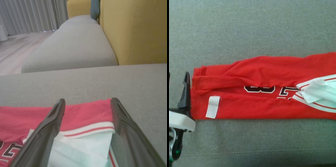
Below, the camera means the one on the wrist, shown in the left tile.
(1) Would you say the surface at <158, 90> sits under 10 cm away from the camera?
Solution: no
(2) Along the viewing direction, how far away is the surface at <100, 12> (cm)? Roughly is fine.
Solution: ~155 cm
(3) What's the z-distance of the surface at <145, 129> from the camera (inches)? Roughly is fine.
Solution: ~8 in
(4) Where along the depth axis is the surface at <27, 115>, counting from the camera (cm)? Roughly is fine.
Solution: ~23 cm
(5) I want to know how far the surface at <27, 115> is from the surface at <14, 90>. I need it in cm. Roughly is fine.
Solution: ~17 cm
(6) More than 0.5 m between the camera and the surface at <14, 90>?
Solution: no
